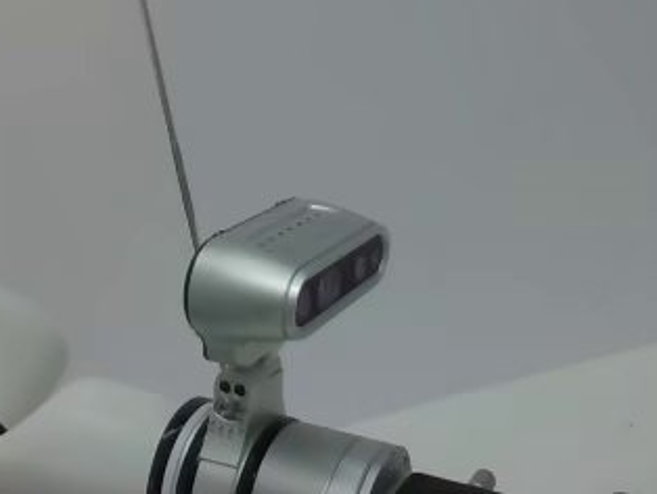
The estimated depth of the spot at 65,321 from the camera is 31.3 inches.
The estimated depth of the spot at 455,222 from the camera is 33.4 inches.
The estimated depth of the spot at 421,164 from the camera is 32.9 inches.
The estimated depth of the spot at 375,302 from the camera is 33.1 inches.
The estimated depth of the spot at 227,394 from the camera is 17.8 inches.
The estimated depth of the spot at 107,5 from the camera is 30.3 inches.
The picture puts the spot at 635,178 at a depth of 34.6 inches.
Straight-line distance, the spot at 107,5 to the spot at 635,178: 14.9 inches.
